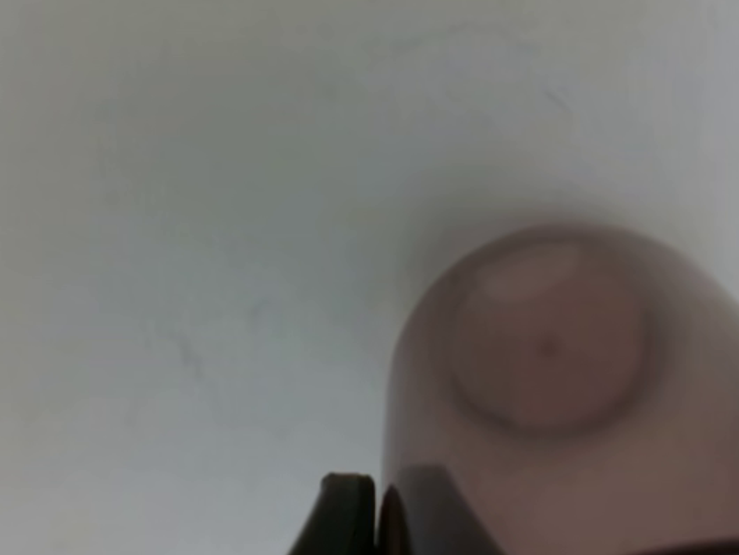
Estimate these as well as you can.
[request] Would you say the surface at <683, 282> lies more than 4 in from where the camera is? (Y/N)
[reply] Y
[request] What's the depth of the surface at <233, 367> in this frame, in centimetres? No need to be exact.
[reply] 20 cm
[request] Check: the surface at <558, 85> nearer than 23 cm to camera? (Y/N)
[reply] Y
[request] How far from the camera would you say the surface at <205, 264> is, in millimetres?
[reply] 192 mm
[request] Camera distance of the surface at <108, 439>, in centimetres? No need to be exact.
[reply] 22 cm
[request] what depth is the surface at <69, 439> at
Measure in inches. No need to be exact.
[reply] 9 in
